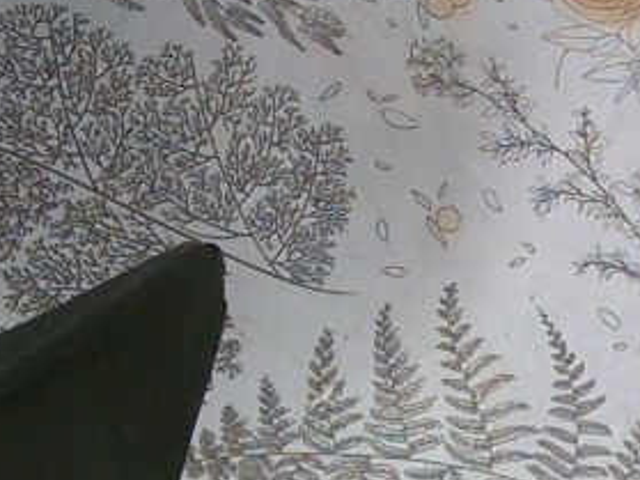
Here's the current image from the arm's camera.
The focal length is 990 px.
> Find the depth of pixel (228, 157).
(1) 28 cm (2) 3 cm (3) 14 cm (4) 7 cm
(1) 28 cm
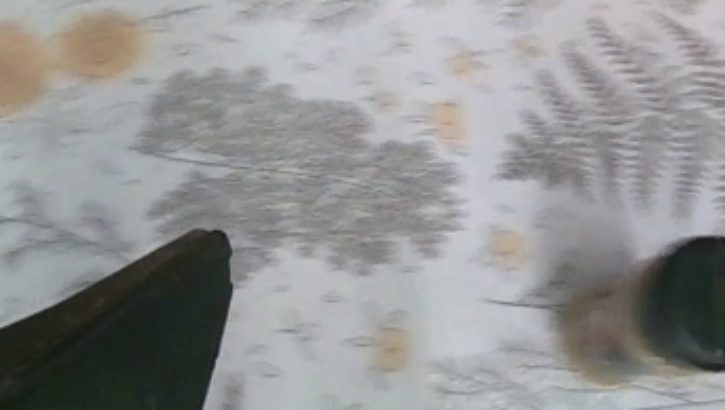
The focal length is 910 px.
> Find the depth of pixel (330, 326).
(1) 36 cm (2) 17 cm
(1) 36 cm
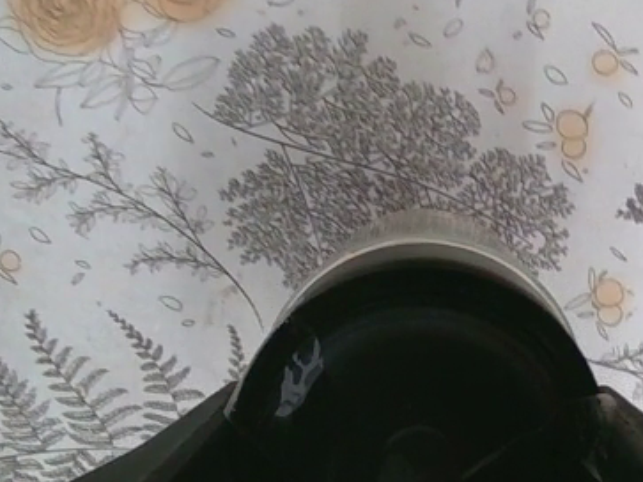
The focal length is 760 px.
> Find the depth of pixel (154, 114).
(1) 88 cm (2) 49 cm (3) 28 cm (4) 156 cm
(3) 28 cm
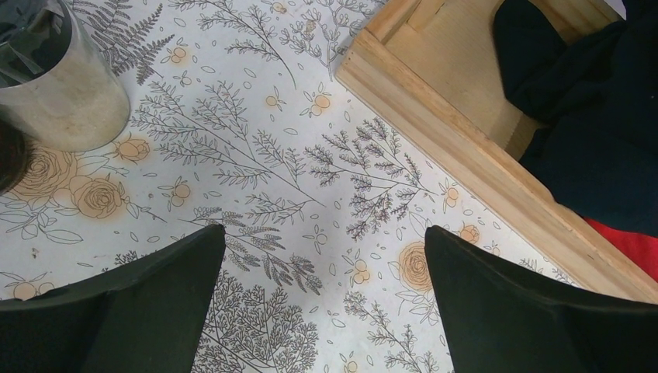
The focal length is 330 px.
> Find the depth of pixel (46, 189).
(1) 21 cm (2) 13 cm
(1) 21 cm
